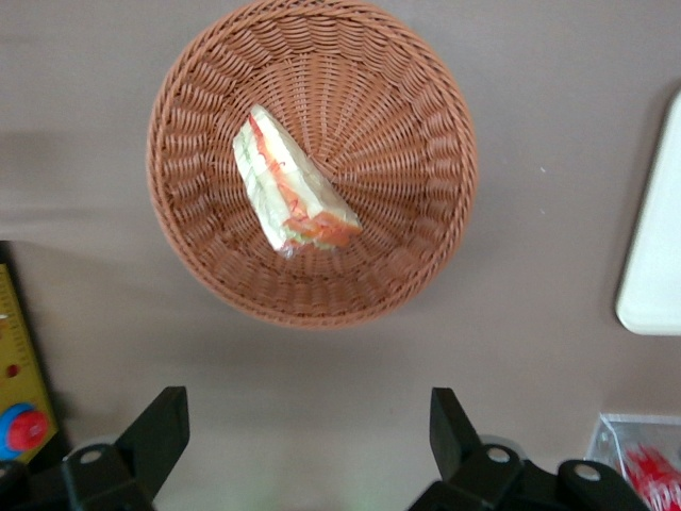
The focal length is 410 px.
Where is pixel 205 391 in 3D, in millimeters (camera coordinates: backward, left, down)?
(-513, 171, 162)

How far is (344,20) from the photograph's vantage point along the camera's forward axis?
1.077ft

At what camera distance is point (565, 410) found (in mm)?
507

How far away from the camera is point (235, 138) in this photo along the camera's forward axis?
38.3cm

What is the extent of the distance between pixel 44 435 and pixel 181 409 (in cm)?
47.1

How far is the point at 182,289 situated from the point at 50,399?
0.246 meters

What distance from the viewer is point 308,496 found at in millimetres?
567

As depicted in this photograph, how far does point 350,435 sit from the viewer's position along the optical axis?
529 mm

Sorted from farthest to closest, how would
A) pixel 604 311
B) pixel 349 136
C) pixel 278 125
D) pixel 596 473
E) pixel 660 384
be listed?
pixel 660 384 > pixel 604 311 > pixel 349 136 > pixel 278 125 > pixel 596 473

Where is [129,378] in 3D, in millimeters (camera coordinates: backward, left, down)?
(-509, 266, 146)

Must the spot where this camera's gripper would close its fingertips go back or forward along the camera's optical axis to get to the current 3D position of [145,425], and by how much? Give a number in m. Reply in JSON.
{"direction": "back", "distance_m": 0.044}

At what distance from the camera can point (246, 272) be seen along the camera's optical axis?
16.80 inches

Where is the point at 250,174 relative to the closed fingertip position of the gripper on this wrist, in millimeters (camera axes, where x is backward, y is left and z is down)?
(-183, 66, -125)

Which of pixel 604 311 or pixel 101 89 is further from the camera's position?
pixel 604 311

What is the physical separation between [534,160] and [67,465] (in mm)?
426

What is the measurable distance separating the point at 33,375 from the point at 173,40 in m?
0.409

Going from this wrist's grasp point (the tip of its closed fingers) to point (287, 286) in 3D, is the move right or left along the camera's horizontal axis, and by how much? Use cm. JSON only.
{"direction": "left", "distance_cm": 4.6}

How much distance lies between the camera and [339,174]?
401 mm

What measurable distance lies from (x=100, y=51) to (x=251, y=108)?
0.496ft

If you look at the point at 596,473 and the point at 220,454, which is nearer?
the point at 596,473

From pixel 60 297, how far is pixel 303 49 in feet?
1.271

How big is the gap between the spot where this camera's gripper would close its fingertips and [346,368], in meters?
0.341

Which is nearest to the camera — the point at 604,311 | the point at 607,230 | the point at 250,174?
the point at 250,174

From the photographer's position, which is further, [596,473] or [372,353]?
[372,353]

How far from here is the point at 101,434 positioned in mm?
541

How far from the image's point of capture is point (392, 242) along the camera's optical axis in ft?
1.387

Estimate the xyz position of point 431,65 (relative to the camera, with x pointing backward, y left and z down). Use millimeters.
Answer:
(-334, -72, -159)
